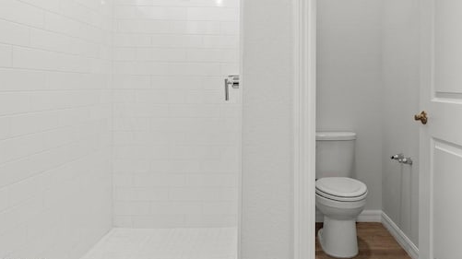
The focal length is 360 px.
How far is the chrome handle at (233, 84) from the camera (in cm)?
189.9
